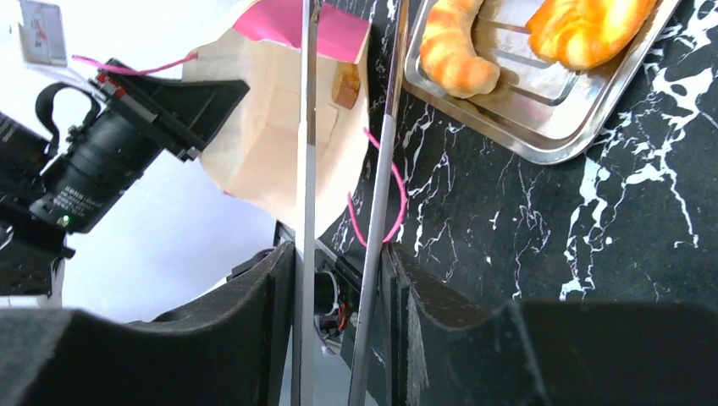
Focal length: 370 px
how far forward must the claw go to be level with the bag at <247, 52>
[inches] -> roughly 10.6 inches
Where does the metal tray at <544, 112> sit, left or right, with respect to the gripper? -> right
left/right distance from the fingertips to the bag at <247, 52>
[inches] -> left 3.9 inches
